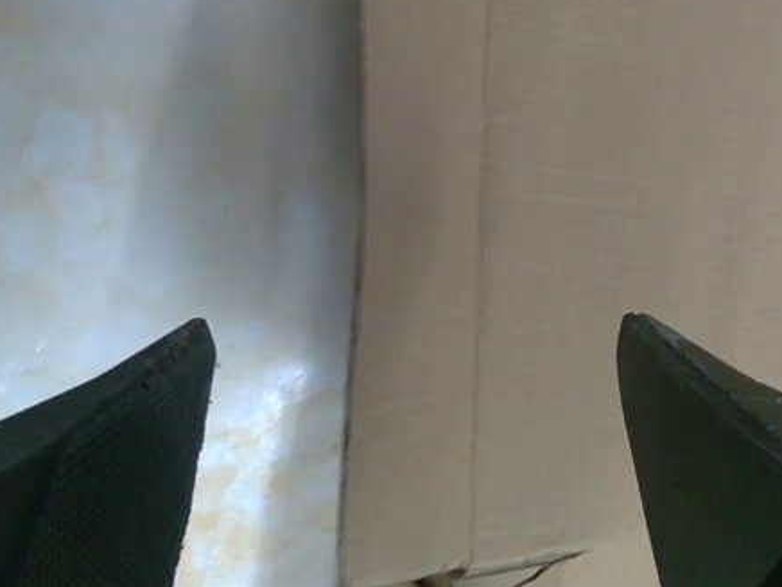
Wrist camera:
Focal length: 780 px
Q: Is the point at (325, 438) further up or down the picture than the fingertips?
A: down
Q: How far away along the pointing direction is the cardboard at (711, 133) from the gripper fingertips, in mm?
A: 102
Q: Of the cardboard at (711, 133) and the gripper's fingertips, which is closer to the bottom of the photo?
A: the gripper's fingertips
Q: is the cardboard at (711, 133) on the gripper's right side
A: yes
